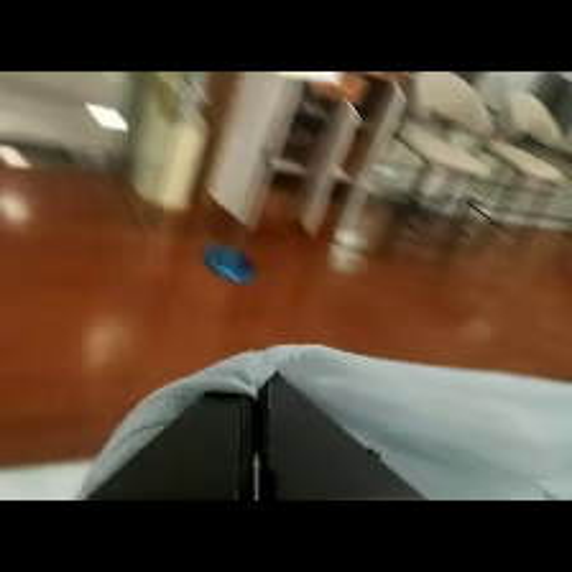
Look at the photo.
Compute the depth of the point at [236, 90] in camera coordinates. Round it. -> Estimated at 1.90 metres.
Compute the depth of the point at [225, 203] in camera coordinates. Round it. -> Estimated at 2.07 metres.
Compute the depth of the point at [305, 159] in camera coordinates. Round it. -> Estimated at 2.31 metres.
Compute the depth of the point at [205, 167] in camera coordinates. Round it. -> Estimated at 2.07 metres.
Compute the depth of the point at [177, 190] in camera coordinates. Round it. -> Estimated at 2.05 metres.
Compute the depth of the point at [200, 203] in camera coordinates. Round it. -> Estimated at 2.13 metres.
